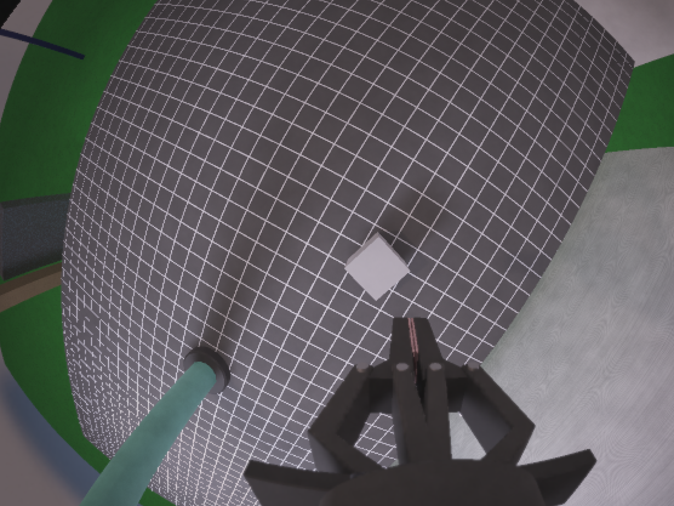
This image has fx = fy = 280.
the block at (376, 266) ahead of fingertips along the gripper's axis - 17.6 centimeters.
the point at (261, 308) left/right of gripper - Left.
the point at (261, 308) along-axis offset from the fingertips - 21.7 centimeters.
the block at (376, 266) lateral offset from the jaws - 2.7 centimeters left.
